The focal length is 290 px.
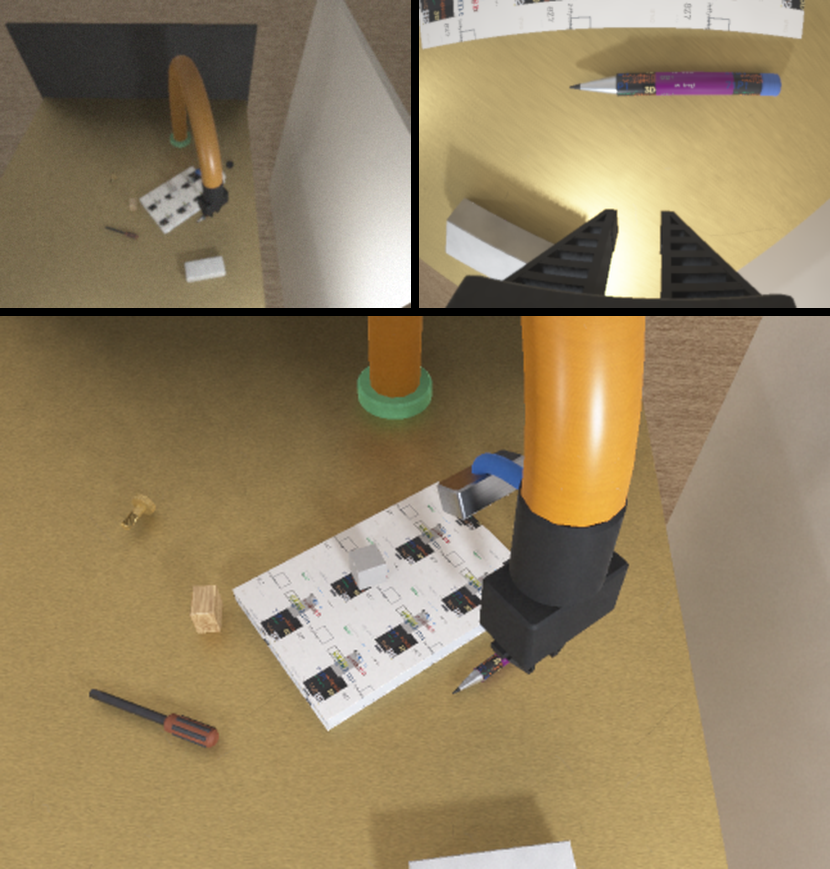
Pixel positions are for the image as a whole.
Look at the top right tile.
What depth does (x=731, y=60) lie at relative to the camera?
16.7 cm

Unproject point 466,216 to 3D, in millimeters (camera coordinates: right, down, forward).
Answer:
(-139, 55, 229)

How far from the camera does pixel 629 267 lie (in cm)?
26.1

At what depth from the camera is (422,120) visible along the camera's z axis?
0.693ft

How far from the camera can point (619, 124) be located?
195mm

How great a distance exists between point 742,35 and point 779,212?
148 millimetres

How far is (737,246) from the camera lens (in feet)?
0.779

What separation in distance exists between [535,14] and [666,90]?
0.089m

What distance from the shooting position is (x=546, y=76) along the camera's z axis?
7.27 inches

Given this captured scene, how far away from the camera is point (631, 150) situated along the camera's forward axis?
203mm

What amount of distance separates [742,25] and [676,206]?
5.53 inches

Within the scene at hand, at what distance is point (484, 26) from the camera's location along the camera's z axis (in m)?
0.153

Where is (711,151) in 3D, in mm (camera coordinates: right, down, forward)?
(60, -1, 197)

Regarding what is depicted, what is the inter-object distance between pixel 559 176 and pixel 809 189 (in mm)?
200

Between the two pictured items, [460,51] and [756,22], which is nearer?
[756,22]
